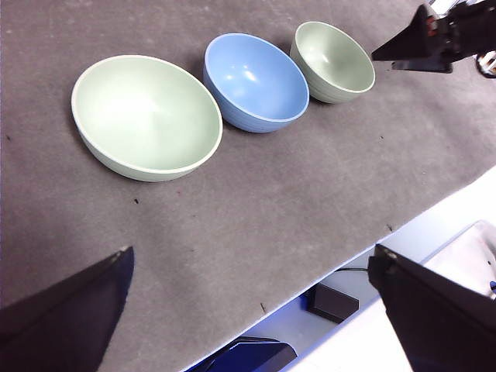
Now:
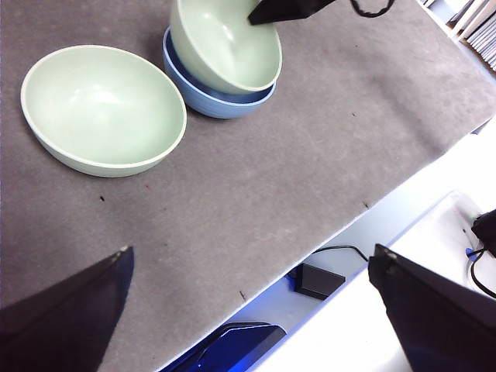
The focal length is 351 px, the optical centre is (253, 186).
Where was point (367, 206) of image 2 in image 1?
[391, 229]
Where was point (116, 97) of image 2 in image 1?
[156, 105]
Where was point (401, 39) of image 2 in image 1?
hidden
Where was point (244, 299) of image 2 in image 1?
[264, 312]
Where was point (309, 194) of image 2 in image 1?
[334, 213]
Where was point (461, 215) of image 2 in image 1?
[487, 246]
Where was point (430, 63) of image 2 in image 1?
[461, 91]
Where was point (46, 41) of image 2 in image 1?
[95, 48]
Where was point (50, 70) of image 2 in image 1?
[99, 77]
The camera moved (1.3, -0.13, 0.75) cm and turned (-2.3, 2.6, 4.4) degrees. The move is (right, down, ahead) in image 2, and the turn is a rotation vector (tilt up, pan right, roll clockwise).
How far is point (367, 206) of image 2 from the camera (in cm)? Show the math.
Match in image 1: (391, 229)
Lens distortion: small
With the camera's turn undone = (391, 229) rotated by (2.3, -2.6, -4.4) degrees = (375, 204)
Parallax in x = 375 − 367 = 8 px, too small to triangulate
Depth ≈ 47.4 cm
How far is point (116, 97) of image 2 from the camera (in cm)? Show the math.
Match in image 1: (156, 105)
Lens distortion: small
With the camera's turn undone = (156, 105) rotated by (2.3, -2.6, -4.4) degrees = (131, 97)
Parallax in x = 131 − 116 = 15 px
Pixels from centre = 131 − 253 = -122 px
Depth = (focal length × move right − pixels from centre × move ahead) ÷ parallax = (351 × 1.3 − (-122) × 0.75) ÷ 15 = (456.3 − (-91.5)) ÷ 15 = 547.8 ÷ 15 = 36.5 cm
